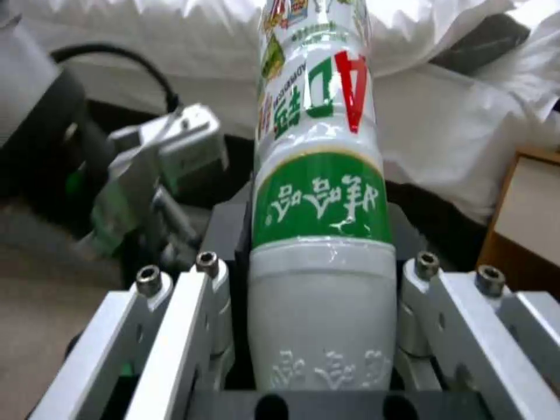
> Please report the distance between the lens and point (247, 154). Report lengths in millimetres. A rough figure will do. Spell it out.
Six hundred one millimetres
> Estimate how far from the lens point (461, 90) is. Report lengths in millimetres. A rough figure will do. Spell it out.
Six hundred fifty-eight millimetres
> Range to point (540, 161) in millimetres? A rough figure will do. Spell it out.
Six hundred twenty-eight millimetres
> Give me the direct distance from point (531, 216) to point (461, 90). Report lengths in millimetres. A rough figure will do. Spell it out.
Two hundred sixty-five millimetres
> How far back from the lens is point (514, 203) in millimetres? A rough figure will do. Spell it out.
Six hundred seventy-five millimetres
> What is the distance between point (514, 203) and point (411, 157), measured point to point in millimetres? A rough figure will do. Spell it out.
Two hundred seventy-five millimetres
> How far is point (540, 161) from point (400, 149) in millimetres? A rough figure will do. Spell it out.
Three hundred eleven millimetres
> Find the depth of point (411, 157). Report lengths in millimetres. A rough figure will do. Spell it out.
Six hundred forty-seven millimetres
